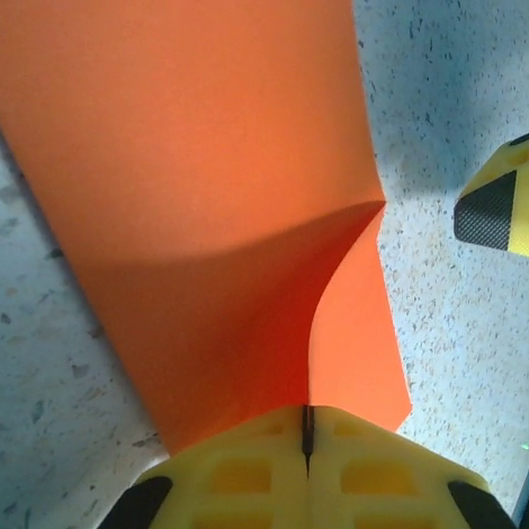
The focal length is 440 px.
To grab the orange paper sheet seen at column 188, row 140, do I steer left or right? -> left
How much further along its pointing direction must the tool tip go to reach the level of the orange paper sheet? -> 2.7 cm
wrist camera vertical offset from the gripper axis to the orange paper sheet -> 5.5 cm up
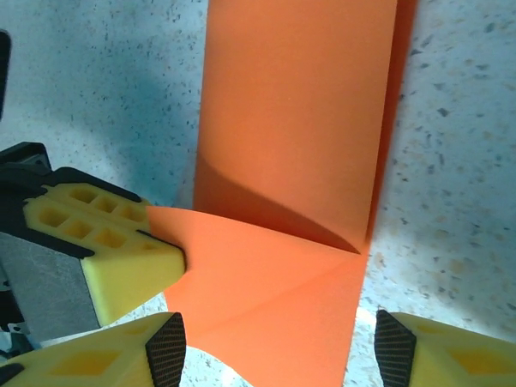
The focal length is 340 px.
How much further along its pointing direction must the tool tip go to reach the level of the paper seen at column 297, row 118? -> 6.0 cm
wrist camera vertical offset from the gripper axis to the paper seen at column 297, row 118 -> 4.5 cm up
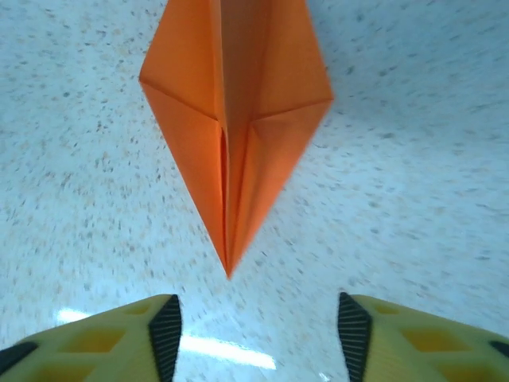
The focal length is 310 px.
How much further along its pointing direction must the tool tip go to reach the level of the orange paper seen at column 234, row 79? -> 10.1 cm
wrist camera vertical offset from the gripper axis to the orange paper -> 5.4 cm up
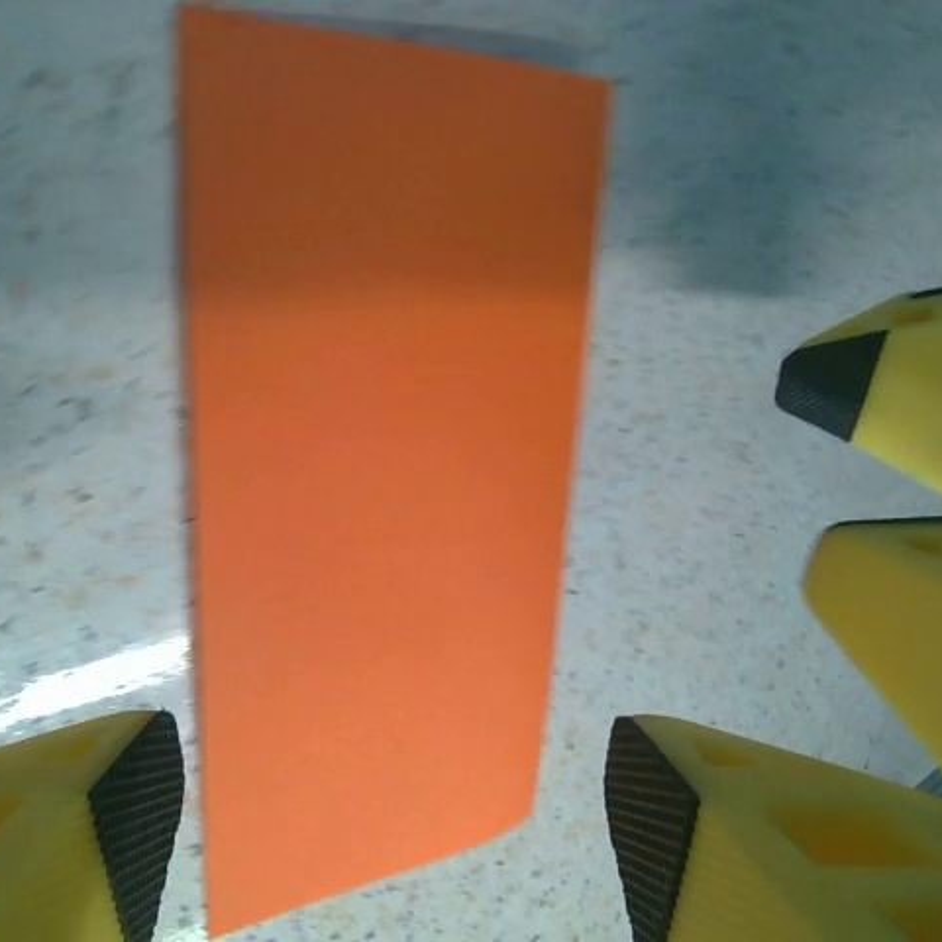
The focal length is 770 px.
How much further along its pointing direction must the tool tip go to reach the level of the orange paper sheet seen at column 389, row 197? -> 9.6 cm
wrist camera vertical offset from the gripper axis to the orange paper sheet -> 5.2 cm up
